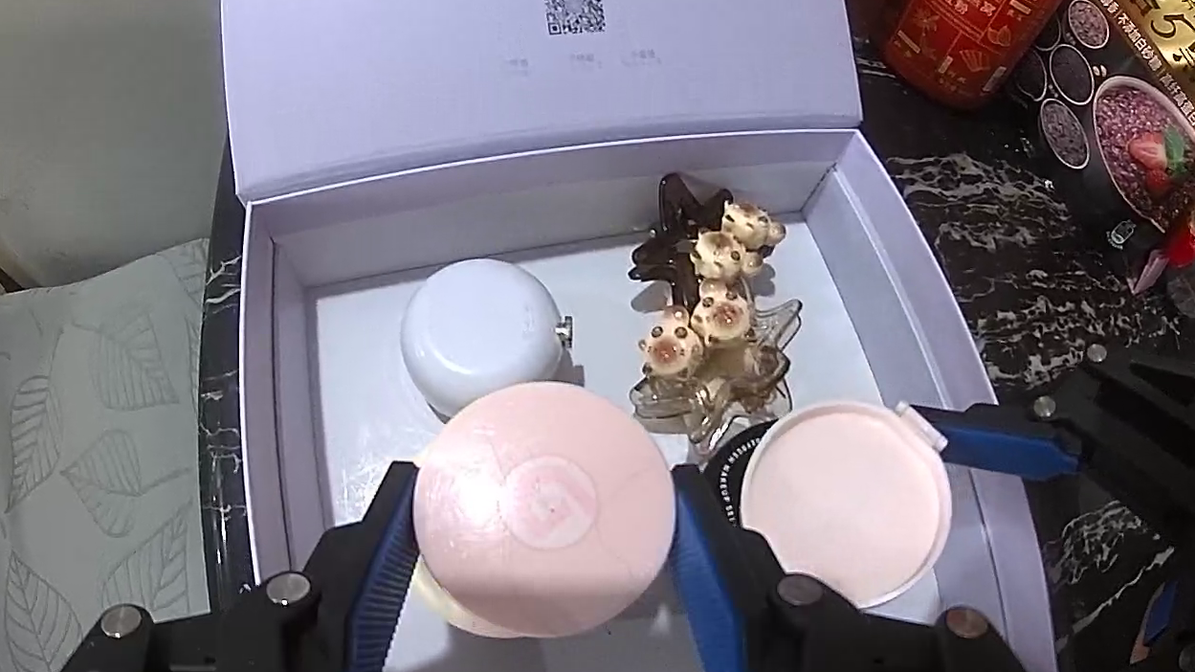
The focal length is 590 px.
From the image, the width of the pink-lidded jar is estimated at 0.049 meters.
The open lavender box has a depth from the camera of 0.152 meters.
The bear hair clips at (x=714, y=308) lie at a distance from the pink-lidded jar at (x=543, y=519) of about 0.093 meters.
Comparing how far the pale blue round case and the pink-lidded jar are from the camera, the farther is the pale blue round case.
